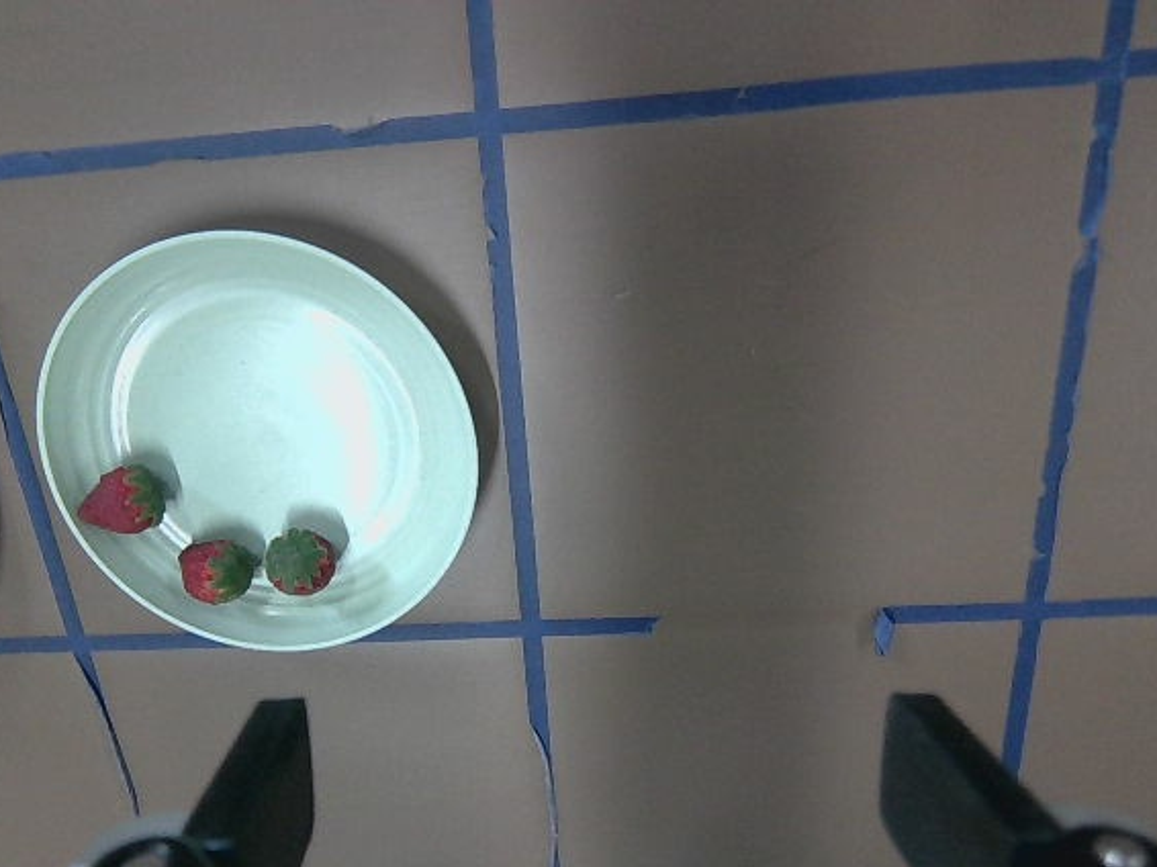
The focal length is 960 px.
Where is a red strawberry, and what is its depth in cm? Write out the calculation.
Position in the image: (125, 506)
Opposite edges: (94, 487), (161, 510)
Apparent span = sqrt((161 - 94)^2 + (510 - 487)^2) = 71 px
Real span ≈ 3.1 cm
Distance from the camera = focal length * real span / apparent span = 960 * 3.1 / 71 = 41.9 cm
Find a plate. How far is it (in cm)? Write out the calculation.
Position in the image: (238, 362)
Opposite edges: (97, 280), (417, 601)
Apparent span = sqrt((417 - 97)^2 + (601 - 280)^2) = 453 px
Real span ≈ 19.3 cm
Distance from the camera = focal length * real span / apparent span = 960 * 19.3 / 453 = 40.9 cm
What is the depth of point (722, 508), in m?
0.440
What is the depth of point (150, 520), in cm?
43.8
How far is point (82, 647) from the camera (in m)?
0.498
